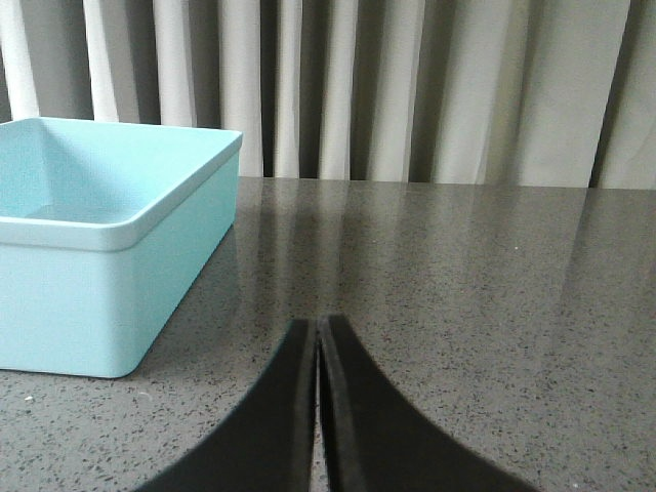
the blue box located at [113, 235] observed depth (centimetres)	27.1
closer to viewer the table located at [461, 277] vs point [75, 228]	point [75, 228]
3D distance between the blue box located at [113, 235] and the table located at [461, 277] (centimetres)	31.1
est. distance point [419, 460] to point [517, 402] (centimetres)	27.9
